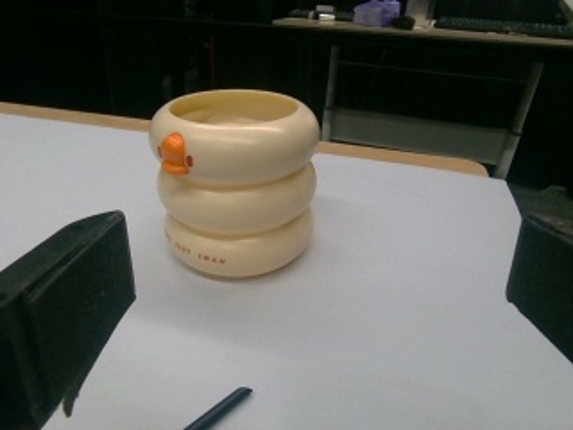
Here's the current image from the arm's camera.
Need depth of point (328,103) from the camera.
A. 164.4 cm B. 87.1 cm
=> A
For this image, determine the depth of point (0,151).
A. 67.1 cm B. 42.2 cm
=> B
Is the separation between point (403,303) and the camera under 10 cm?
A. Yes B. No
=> B
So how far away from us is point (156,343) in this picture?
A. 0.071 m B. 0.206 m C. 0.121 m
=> B
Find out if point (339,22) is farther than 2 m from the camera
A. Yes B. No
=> B
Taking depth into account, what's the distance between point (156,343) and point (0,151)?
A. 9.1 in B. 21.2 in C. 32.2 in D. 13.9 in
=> D
